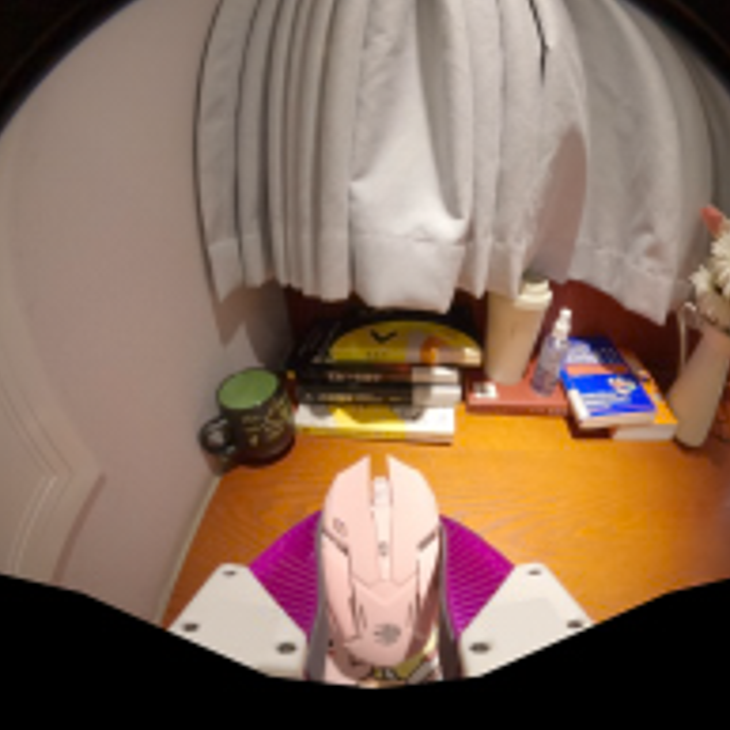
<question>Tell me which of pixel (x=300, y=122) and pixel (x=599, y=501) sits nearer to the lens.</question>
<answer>Looks like pixel (x=300, y=122).</answer>
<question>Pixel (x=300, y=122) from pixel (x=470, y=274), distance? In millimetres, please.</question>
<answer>Roughly 240 millimeters.</answer>
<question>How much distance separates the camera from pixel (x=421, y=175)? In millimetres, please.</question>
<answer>That's 269 millimeters.</answer>
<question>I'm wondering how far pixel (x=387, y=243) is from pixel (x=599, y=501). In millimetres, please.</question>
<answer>~387 millimeters</answer>
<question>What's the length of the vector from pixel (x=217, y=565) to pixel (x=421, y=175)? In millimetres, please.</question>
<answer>They're about 446 millimeters apart.</answer>
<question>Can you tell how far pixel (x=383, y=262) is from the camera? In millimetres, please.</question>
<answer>About 297 millimeters from the camera.</answer>
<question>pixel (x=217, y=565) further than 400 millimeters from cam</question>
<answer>no</answer>
